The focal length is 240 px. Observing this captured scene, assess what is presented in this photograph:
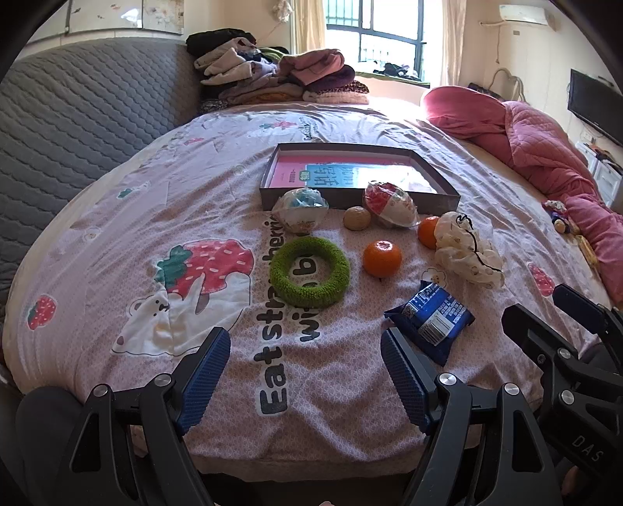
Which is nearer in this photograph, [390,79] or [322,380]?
[322,380]

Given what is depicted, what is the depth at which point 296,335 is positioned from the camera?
18.8 centimetres

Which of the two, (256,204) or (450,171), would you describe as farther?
(450,171)

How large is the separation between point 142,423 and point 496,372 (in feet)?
0.806

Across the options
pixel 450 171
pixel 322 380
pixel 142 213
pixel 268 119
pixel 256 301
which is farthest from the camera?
pixel 268 119

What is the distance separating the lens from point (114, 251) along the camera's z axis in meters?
0.253

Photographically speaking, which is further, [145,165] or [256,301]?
[145,165]

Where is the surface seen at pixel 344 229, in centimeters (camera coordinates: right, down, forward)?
(4.4, -4.5, 28.4)

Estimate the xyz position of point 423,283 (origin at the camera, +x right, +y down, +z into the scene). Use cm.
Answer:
(11.4, 1.7, 21.7)

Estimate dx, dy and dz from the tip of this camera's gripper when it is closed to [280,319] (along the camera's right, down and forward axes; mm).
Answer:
(-23, 11, 73)

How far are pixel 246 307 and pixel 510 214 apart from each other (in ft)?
1.625

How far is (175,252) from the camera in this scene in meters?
0.254

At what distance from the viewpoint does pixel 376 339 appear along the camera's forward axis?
0.605ft

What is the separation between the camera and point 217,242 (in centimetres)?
26.6

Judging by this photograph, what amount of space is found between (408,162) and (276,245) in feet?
1.267

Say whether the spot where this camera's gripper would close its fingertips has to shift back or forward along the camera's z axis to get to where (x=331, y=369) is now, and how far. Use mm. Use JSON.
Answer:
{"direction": "forward", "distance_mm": 38}

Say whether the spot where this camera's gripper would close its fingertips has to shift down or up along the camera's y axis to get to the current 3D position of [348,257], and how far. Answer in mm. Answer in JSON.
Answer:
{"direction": "up", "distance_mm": 45}

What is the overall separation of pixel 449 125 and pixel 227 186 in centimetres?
90.8

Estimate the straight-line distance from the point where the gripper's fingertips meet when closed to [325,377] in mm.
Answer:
60

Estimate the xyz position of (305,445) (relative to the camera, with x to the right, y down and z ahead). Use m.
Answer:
(-0.001, 0.127, 0.136)

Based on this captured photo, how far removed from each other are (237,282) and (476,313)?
245 mm

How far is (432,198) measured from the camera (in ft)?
1.004

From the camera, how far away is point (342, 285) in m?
0.210

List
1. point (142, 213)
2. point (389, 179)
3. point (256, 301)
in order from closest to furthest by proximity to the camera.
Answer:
point (256, 301) < point (142, 213) < point (389, 179)

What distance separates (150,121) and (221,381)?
3.454ft

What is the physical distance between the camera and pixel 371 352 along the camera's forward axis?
177mm

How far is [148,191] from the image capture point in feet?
1.217
